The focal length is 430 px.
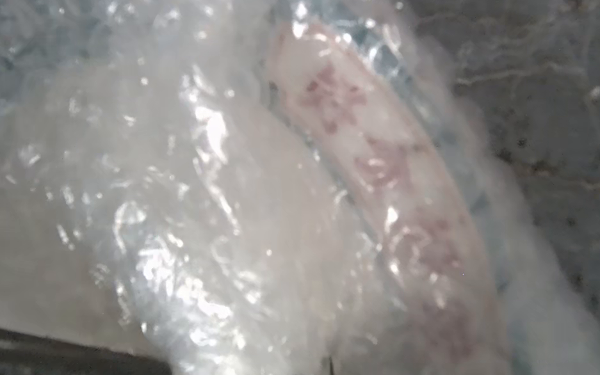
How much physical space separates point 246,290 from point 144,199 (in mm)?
28

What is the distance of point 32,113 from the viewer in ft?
0.33

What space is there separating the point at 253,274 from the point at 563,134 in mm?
67

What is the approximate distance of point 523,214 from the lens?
0.272 ft

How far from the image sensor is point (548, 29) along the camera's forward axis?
0.246 feet

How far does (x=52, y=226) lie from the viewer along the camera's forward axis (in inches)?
4.03

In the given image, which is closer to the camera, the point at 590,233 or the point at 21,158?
the point at 590,233

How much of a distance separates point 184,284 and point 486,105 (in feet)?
0.24

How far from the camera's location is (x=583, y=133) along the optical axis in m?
0.08

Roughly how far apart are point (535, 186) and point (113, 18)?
0.299 feet

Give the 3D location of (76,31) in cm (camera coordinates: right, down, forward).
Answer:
(-4.8, -3.1, 9.3)

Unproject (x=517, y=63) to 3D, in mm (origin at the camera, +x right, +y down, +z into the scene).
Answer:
(41, -22, 78)

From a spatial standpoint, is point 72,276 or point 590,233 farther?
point 72,276

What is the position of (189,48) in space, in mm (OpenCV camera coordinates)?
(-22, -26, 85)

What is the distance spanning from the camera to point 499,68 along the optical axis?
0.08 metres

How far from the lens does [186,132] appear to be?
88mm

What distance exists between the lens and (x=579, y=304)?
8.4 centimetres

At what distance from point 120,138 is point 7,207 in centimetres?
3.6

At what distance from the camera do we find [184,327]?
0.328ft
